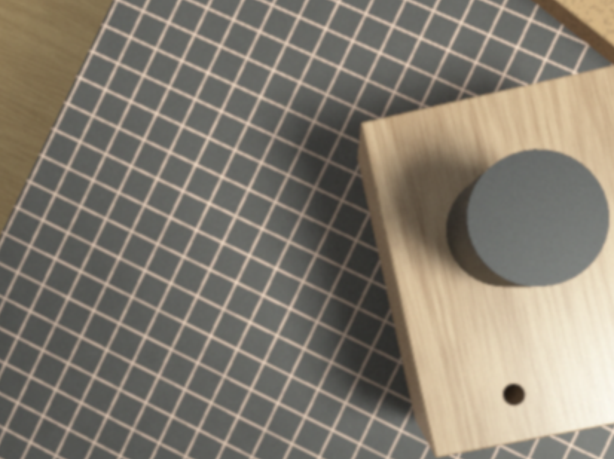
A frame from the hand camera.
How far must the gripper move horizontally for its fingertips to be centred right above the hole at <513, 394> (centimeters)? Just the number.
8.5

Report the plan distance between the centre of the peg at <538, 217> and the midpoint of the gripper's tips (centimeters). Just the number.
9.2

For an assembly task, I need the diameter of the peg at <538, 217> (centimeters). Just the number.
3.5

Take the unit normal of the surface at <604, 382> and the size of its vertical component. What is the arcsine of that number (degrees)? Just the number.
90

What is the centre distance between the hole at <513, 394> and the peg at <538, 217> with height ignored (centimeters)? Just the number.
5.1

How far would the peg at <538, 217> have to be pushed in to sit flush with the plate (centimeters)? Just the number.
4.8

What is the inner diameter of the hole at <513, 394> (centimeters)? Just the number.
0.7

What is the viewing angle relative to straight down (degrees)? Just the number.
5

